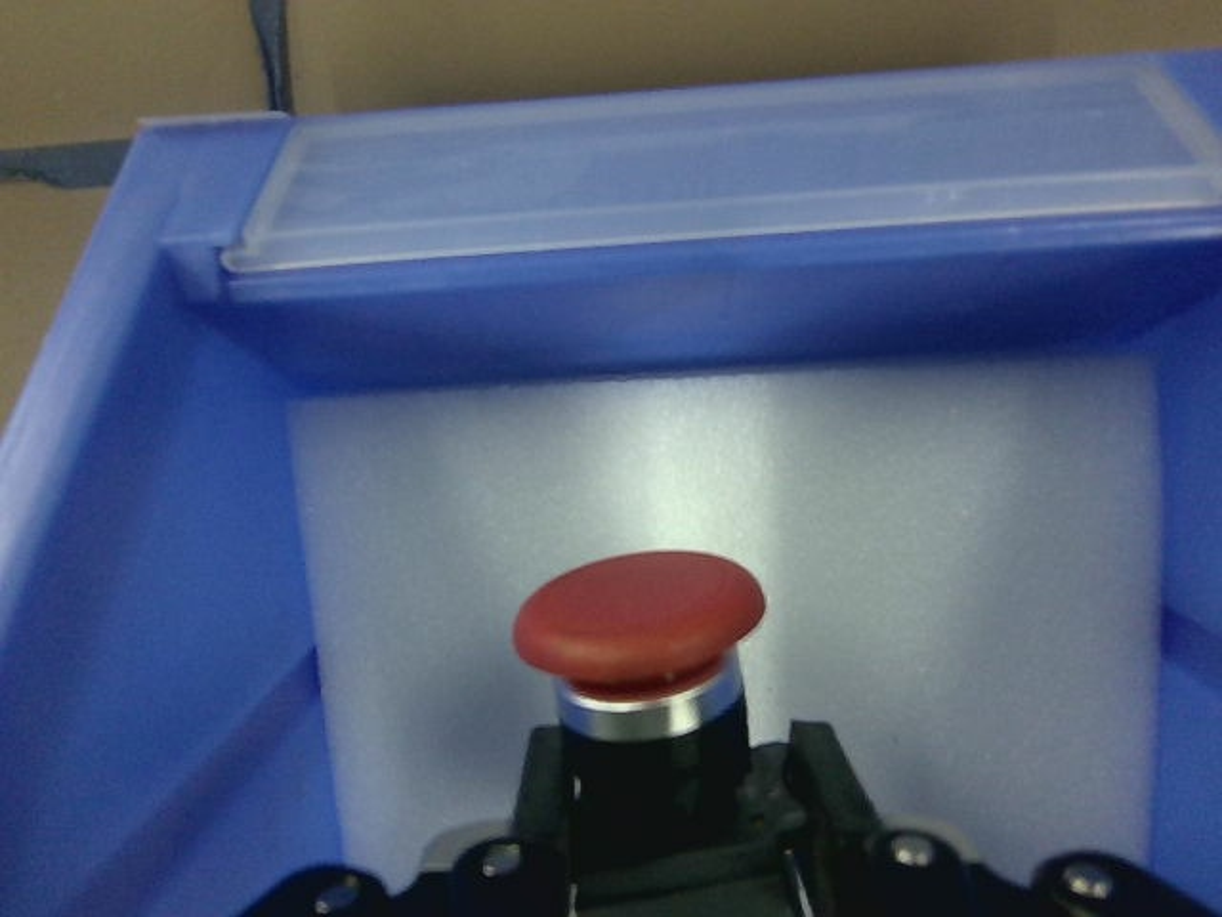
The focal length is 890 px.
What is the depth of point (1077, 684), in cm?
18.4
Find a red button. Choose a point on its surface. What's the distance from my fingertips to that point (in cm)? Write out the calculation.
Where the fingertips would meet: at (680, 778), depth ≈ 16.0 cm
Red button: at (634, 621), depth ≈ 14.1 cm
Forward = object depth − fingertip depth = 14.1 − 16.0 = -1.9 cm
Right of the fingertips ≈ -0.9 cm
Down from the fingertips ≈ -3.2 cm
Total distance = √(forward² + right² + down²) = √((-1.9)² + (-0.9)² + (-3.2)²) = 3.8 cm
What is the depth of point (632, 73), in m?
0.20
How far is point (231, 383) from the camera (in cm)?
15.6
